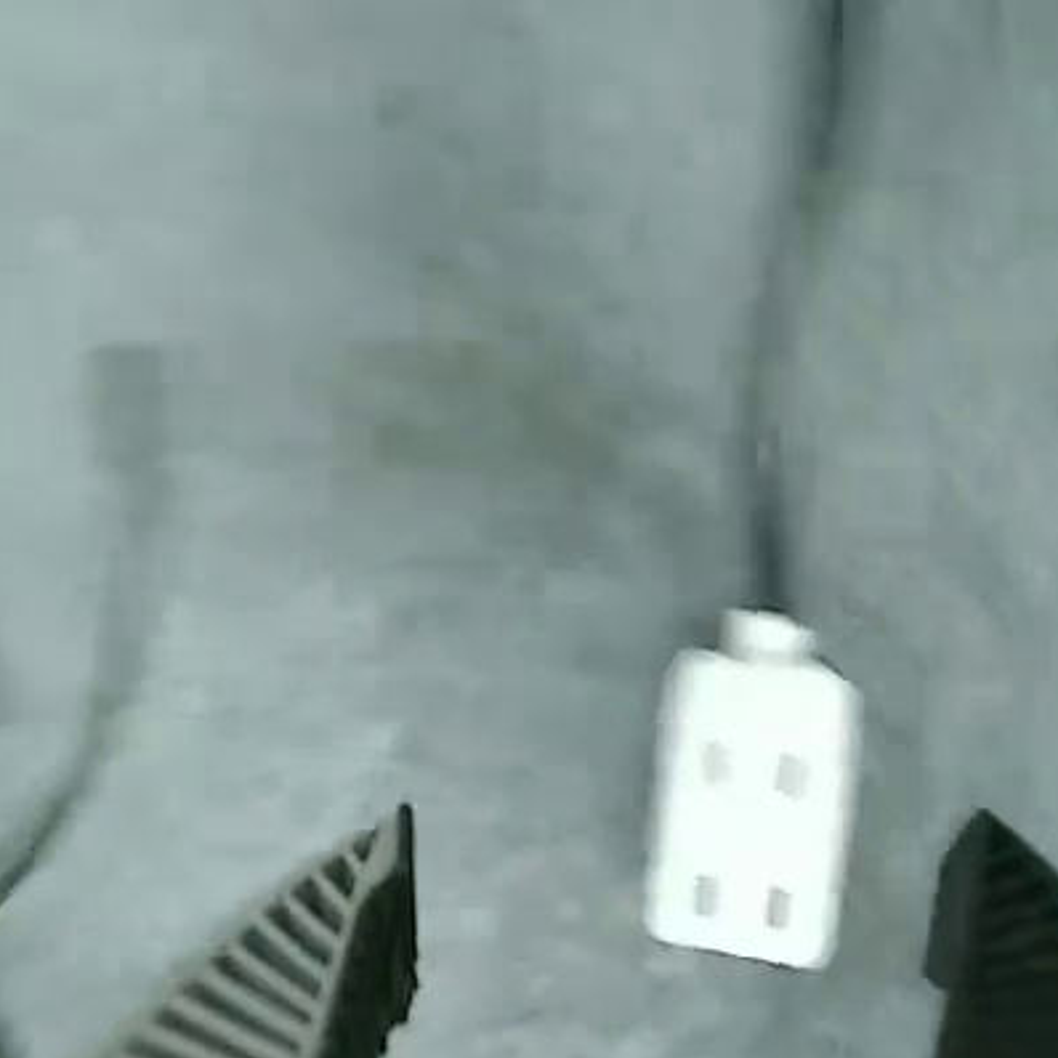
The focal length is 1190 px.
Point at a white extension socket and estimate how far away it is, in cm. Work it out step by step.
Pixel: (753, 719)
Endpoints: (742, 954), (768, 612)
Apparent size = √((768 - 742)² + (954 - 612)²) = 343 px
True size ≈ 6.0 cm
Depth = focal length × true size / apparent size = 1190 × 6.0 / 343 = 20.8 cm
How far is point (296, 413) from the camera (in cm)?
24.3
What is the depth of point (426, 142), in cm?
23.0
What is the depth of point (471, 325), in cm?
23.2
